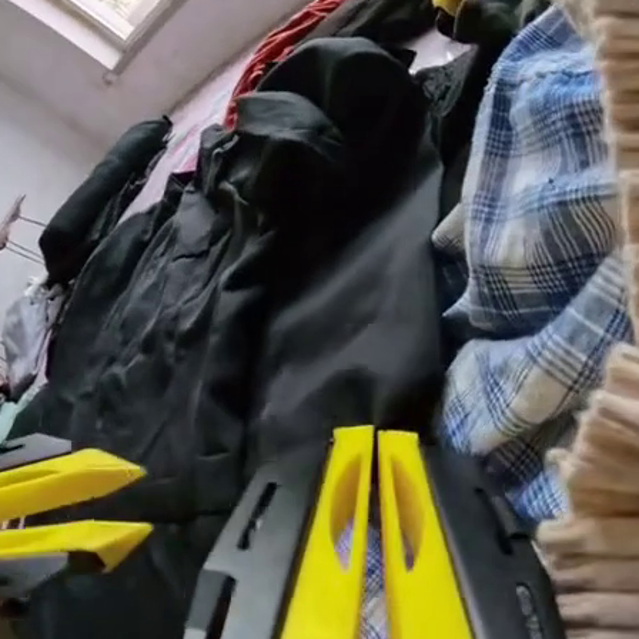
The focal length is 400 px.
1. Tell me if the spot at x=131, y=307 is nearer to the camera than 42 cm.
No
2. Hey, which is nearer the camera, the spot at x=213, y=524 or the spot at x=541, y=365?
The spot at x=541, y=365
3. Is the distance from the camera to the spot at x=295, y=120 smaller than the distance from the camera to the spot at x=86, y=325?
Yes
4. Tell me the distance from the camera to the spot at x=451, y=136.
25.6 cm
